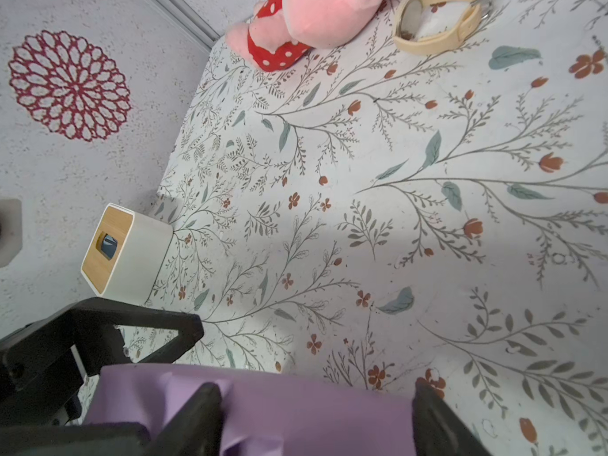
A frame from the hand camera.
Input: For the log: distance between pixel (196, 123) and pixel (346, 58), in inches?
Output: The distance is about 13.3 in.
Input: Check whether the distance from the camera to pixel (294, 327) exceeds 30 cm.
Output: no
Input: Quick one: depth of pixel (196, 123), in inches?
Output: Close to 22.0 in.
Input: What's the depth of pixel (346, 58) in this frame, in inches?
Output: Its depth is about 12.8 in.
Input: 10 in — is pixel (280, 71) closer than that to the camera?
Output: no
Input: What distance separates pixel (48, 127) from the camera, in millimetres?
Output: Roughly 534 mm.
